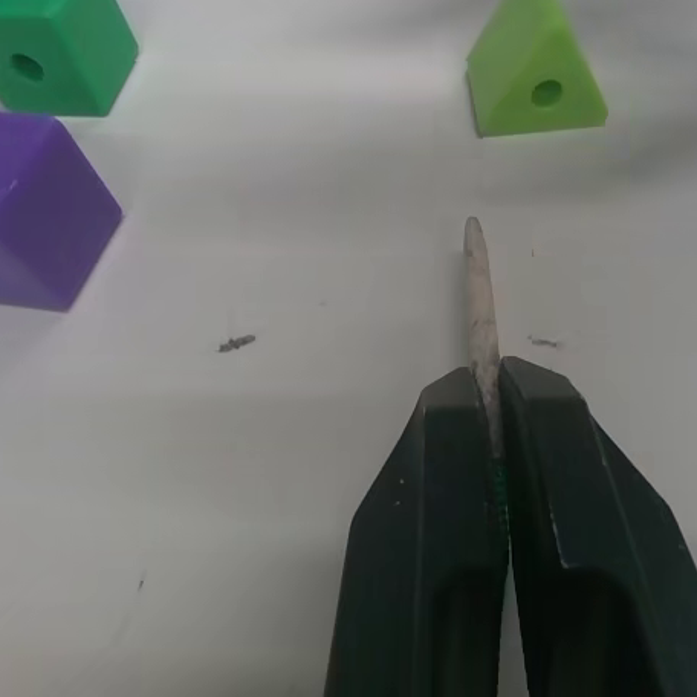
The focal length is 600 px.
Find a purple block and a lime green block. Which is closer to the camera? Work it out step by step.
Purple block: at (31, 214), depth ≈ 11.1 cm
Lime green block: at (531, 81), depth ≈ 13.6 cm
Depths: 11.1 < 13.6
Closer: purple block
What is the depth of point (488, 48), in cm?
15.1
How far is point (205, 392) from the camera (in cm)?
11.4
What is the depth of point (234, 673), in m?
0.088
